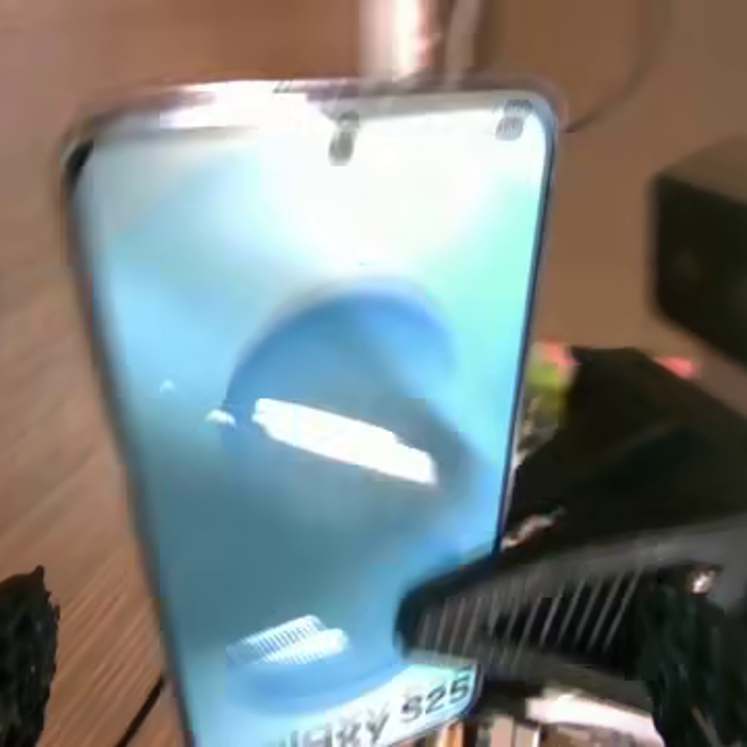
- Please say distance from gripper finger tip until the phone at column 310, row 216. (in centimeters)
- Around 5.5 cm to the phone at column 310, row 216.
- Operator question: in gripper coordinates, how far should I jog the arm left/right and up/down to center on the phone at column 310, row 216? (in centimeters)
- It's 0.6 cm to the left and 5.2 cm up in the gripper's frame.
